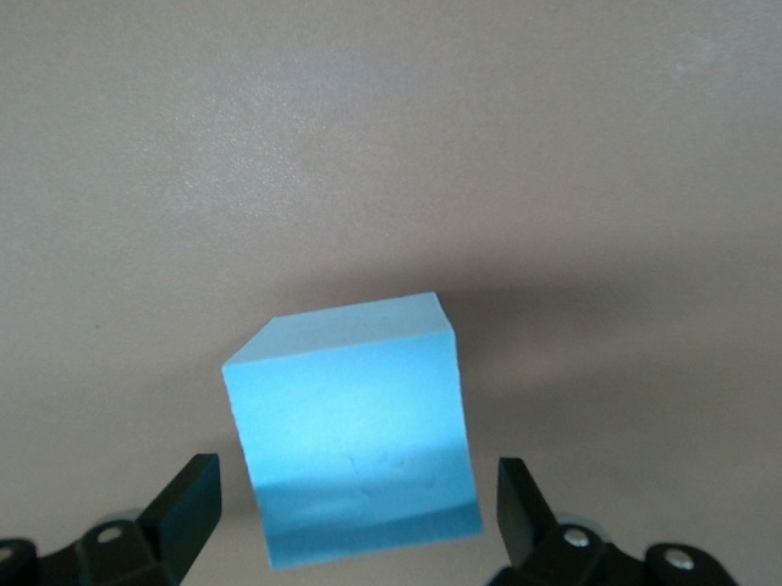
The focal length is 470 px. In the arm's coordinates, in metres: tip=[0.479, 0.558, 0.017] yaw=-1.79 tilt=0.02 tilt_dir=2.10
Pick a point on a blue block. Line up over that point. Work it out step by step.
Blue block: pixel (354, 429)
Where the gripper would land: (362, 466)
Error right in the image ≈ 0.001 m
Error up in the image ≈ 0.032 m
Image right, in the arm's axes = (cos(yaw), sin(yaw)) = (cos(-1.79), sin(-1.79)) = (-0.217, -0.976)
Image up, in the arm's axes = (-sin(yaw), cos(yaw)) = (0.976, -0.217)
Move = error right × image right + error up × image up = 0.001 × (-0.217, -0.976) + 0.032 × (0.976, -0.217) = (0.031, -0.008) m
Target = tip + move = (0.479, 0.558) + (0.031, -0.008) = (0.510, 0.550) m
Distance to move = √(0.031² + (-0.008)²) = 0.032 m
Lined up to begin with (within 0.02 m)? 0.032 ≥ 0.02, so no
